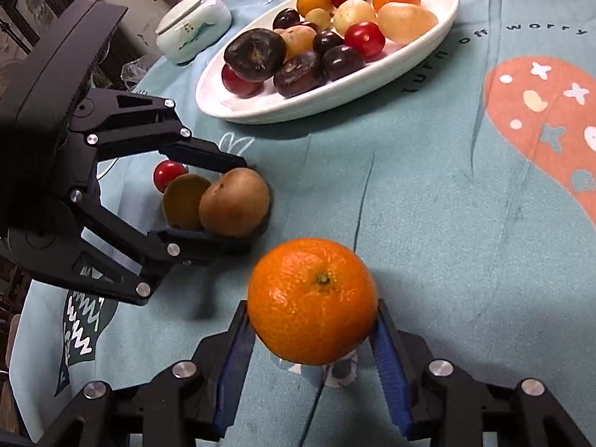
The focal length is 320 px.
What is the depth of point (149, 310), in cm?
19.9
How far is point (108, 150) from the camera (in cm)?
15.0
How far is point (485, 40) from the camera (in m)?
0.184
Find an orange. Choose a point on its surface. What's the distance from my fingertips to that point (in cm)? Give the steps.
Where the fingertips would meet: at (317, 315), depth ≈ 12.9 cm
Orange: at (313, 299), depth ≈ 9.2 cm
Forward = object depth - fingertip depth = 9.2 - 12.9 = -3.7 cm
Right of the fingertips ≈ -0.1 cm
Down from the fingertips ≈ -1.5 cm
Total distance = √(forward² + right² + down²) = √((-3.7)² + (-0.1)² + (-1.5)²) = 4.0 cm
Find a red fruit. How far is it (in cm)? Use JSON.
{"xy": [365, 37], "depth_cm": 19.7}
